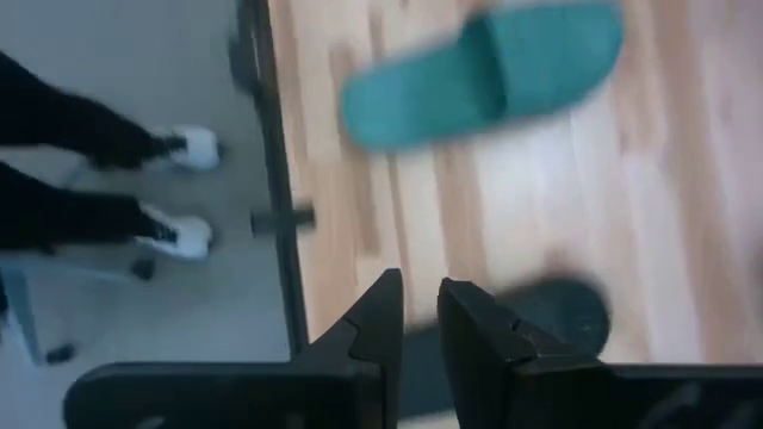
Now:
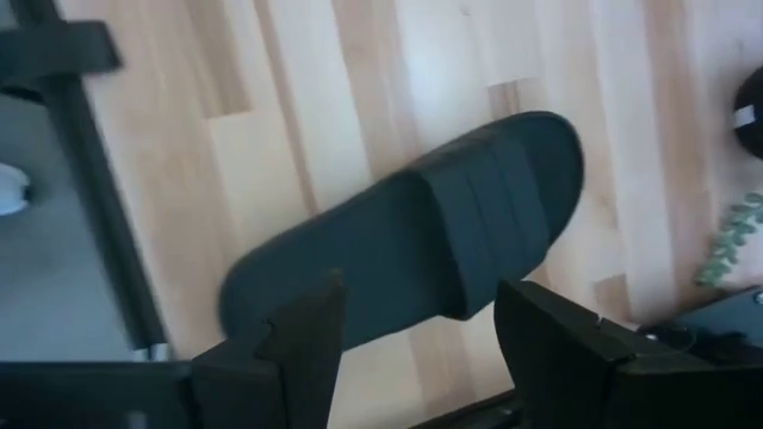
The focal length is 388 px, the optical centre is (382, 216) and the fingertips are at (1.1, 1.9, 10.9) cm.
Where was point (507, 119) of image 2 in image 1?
[548, 281]
